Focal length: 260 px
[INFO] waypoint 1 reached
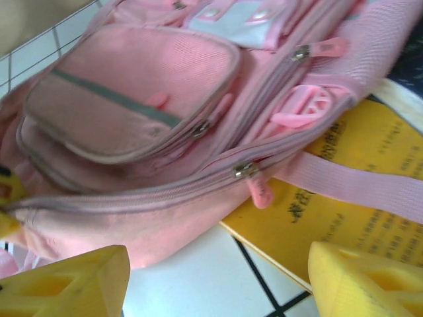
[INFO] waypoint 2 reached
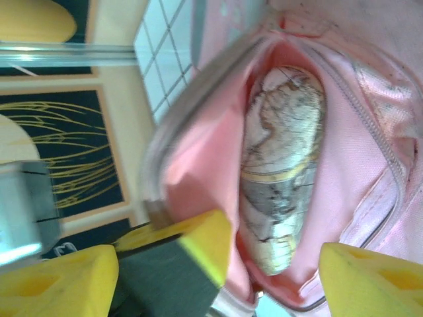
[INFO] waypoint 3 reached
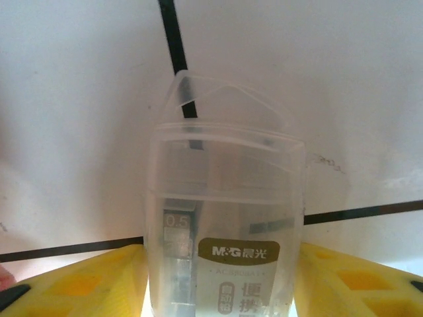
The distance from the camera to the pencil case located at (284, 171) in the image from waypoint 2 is 16 centimeters.
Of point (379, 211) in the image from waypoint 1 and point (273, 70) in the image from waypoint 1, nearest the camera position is point (379, 211) in the image from waypoint 1.
